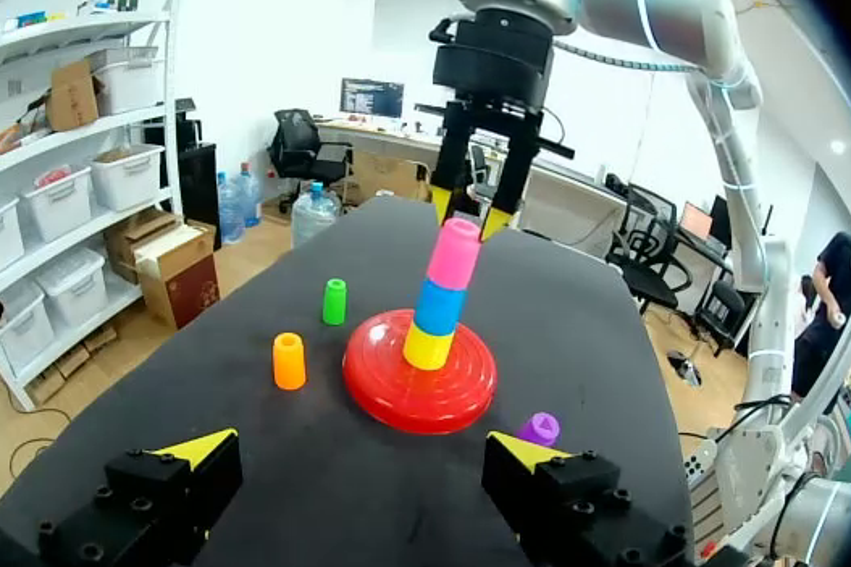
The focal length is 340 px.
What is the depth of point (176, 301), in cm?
138.4
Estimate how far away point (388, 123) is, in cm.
269.1
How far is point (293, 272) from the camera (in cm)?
53.2
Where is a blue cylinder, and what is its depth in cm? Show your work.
Pixel: (438, 310)
Opposite edges: (416, 304), (458, 315)
Span in pixels = √((458 - 416)² + (315 - 304)²) = 43 px
True span ≈ 4.2 cm
Distance = focal length × true span / span in pixels = 340 × 4.2 / 43 = 33.2 cm
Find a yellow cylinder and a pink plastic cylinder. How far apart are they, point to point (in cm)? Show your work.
Yellow cylinder: at (427, 351), depth ≈ 34.0 cm
Pink plastic cylinder: at (456, 251), depth ≈ 28.0 cm
Offset in the image plane ≈ 9.2 cm
Depth offset = 34.0 - 28.0 = 6.0 cm
Total distance = √(offset in the image plane² + depth offset²) = √(9.2² + 6.0²) = 11.0 cm
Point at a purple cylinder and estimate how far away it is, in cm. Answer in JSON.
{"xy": [541, 428], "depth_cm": 28.1}
